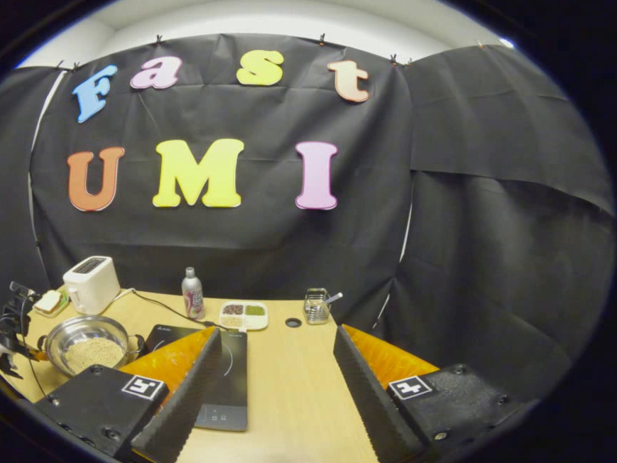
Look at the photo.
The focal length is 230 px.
Question: Please verify whether the lens is less than 900 mm from the divided dish at column 243, row 314.
Options: No | Yes
Answer: Yes

Question: Please verify whether the lens is less than 600 mm from the point at column 232, row 402.
Options: No | Yes
Answer: Yes

Question: Please verify whether the lens is less than 500 mm from the point at column 255, row 142.
Options: No | Yes
Answer: No

Question: Please verify whether the lens is less than 500 mm from the point at column 128, row 255.
Options: Yes | No
Answer: No

Question: Please verify whether the lens is less than 300 mm from the point at column 449, row 349.
Options: No | Yes
Answer: No

Question: Please verify whether the lens is less than 500 mm from the point at column 378, row 329.
Options: No | Yes
Answer: No

